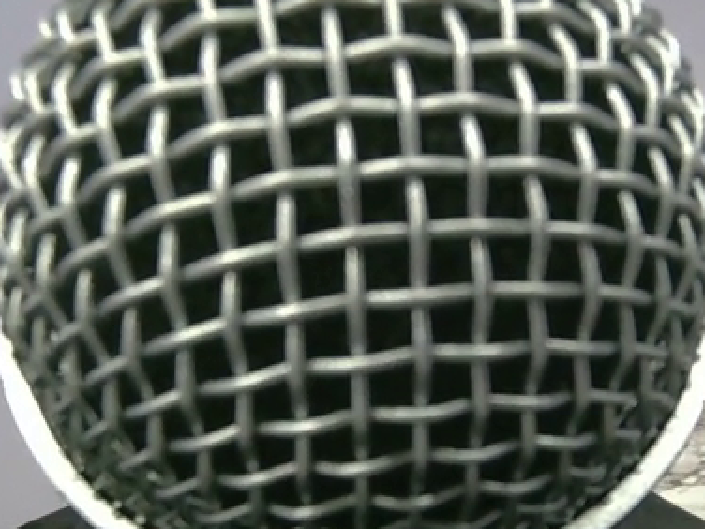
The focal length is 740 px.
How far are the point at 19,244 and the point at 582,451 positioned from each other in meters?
0.05

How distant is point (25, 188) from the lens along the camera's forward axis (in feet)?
0.22

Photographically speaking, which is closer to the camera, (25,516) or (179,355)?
(179,355)

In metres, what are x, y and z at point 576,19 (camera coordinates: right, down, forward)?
(0.019, -0.021, 0.062)

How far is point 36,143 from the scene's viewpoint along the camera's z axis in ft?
0.22

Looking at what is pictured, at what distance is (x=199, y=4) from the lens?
6.1 centimetres

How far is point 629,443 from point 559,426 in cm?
1.0

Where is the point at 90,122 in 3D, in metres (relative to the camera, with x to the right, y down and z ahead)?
(-0.021, -0.011, 0.062)

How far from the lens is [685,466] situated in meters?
0.50

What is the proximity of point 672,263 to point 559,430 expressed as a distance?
0.02 meters

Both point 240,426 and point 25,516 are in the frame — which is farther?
point 25,516

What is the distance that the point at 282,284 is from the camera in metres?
0.06

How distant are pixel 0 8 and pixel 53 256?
59.8 centimetres

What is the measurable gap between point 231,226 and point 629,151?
0.109 feet

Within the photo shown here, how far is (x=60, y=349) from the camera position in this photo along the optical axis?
66 mm

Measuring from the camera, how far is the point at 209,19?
61 mm

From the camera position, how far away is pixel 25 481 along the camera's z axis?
505 mm

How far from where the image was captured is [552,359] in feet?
0.20

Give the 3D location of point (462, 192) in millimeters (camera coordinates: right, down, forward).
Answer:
(9, -6, 57)
